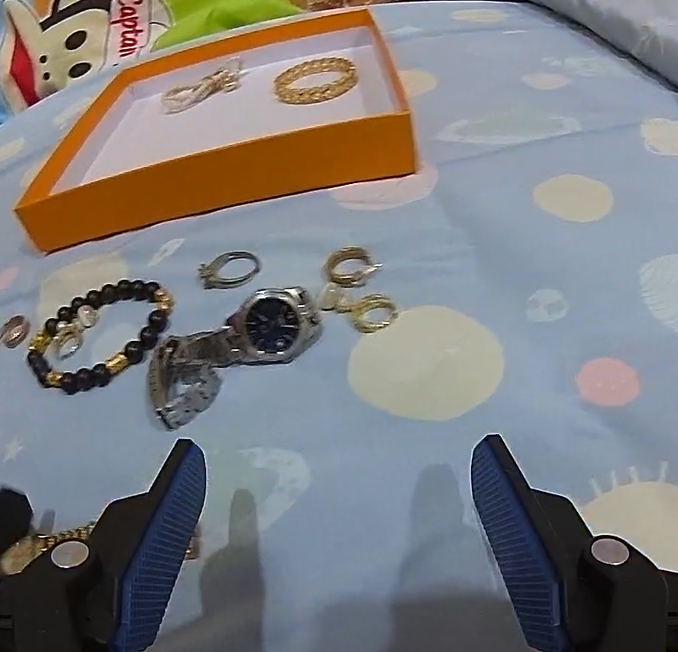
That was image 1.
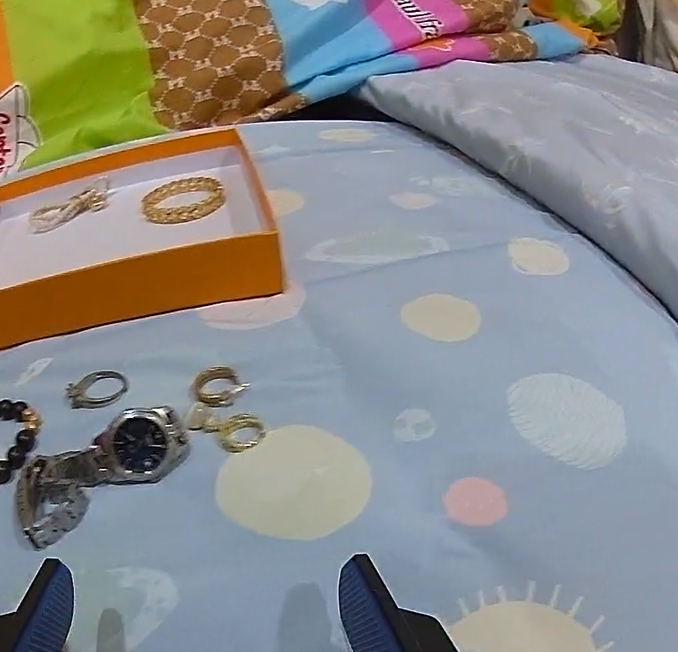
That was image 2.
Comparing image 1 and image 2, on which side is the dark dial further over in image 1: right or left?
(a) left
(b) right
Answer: (b) right
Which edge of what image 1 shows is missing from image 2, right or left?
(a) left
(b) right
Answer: (a) left
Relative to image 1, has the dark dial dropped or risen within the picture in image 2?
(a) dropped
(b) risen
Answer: (a) dropped
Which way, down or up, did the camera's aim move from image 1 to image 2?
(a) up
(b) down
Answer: (a) up
